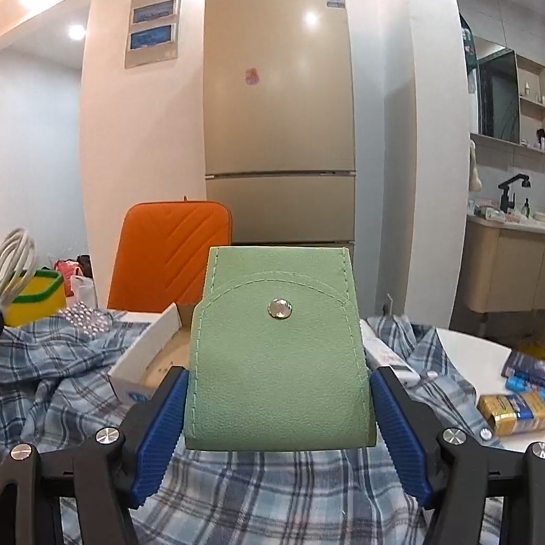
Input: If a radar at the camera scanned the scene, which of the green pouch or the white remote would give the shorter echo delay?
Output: The green pouch
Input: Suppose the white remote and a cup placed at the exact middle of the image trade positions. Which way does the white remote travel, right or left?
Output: Left
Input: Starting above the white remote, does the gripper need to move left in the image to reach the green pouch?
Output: Yes
